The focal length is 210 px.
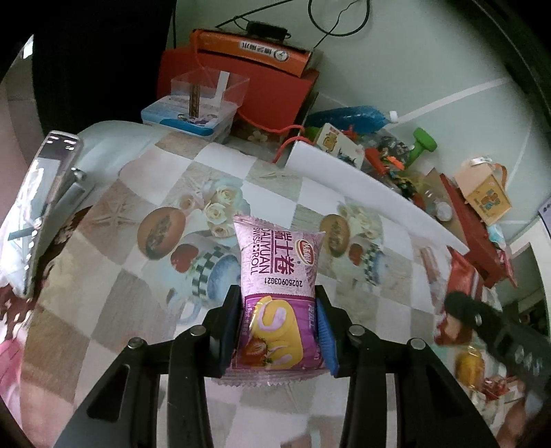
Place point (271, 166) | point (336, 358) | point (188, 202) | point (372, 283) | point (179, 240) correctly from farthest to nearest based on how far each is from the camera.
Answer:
point (271, 166), point (372, 283), point (188, 202), point (179, 240), point (336, 358)

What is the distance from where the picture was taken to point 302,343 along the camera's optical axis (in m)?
0.088

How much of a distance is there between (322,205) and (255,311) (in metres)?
0.173

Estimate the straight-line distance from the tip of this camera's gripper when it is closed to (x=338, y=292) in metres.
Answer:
0.095

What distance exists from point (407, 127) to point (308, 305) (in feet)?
1.899

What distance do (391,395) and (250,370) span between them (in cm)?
18.4

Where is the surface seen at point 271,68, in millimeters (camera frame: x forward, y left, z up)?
(276, 6, 287)

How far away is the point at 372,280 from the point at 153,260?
223 millimetres

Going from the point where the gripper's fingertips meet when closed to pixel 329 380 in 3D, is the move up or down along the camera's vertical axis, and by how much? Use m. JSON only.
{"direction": "down", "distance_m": 0.089}

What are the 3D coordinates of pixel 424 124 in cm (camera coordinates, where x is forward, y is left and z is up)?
(40.4, -40.5, 30.3)

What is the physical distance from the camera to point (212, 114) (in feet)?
0.937

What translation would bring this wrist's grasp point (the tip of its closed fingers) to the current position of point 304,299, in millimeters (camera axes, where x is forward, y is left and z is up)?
(-30, -15, 4)

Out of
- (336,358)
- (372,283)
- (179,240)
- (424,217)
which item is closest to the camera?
(336,358)

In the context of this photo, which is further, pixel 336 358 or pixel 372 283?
pixel 372 283

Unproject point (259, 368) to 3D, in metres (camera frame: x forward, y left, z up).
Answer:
(0.083, 0.007, -0.060)

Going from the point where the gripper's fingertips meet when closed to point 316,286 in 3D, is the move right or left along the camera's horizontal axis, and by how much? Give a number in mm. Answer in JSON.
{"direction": "right", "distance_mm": 23}

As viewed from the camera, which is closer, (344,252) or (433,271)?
(344,252)

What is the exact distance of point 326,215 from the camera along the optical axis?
23.5cm

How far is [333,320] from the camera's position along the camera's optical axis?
85 mm

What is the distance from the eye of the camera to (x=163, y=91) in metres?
0.321

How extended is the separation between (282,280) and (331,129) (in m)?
0.341

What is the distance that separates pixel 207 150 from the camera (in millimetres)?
225

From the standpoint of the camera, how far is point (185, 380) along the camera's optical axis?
0.050m

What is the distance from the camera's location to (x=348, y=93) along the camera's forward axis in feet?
1.379

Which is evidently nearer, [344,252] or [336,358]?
[336,358]

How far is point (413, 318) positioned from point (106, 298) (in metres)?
0.325

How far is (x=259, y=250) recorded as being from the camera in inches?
4.48
